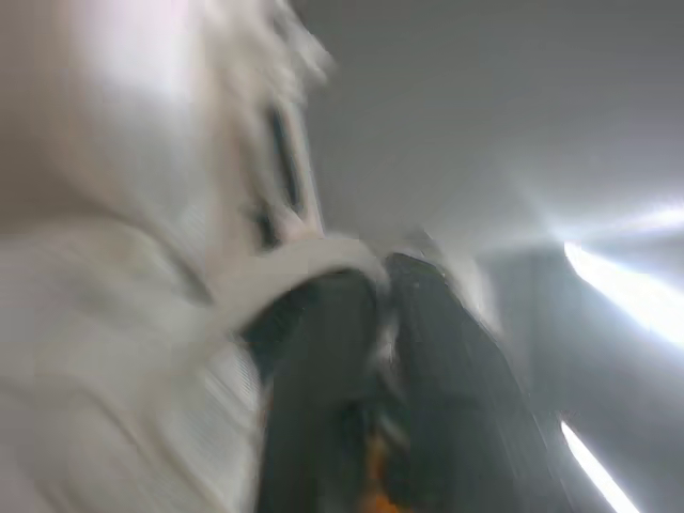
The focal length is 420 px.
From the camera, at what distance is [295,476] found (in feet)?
0.188

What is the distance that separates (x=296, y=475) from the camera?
5.8 cm

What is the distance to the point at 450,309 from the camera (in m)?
0.072

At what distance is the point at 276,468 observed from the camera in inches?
2.28

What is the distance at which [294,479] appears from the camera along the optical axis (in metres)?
0.057

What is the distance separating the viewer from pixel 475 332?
0.068 metres

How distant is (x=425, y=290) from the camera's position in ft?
0.245

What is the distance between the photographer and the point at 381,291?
0.267 ft

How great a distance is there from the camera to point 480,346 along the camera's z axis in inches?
2.61
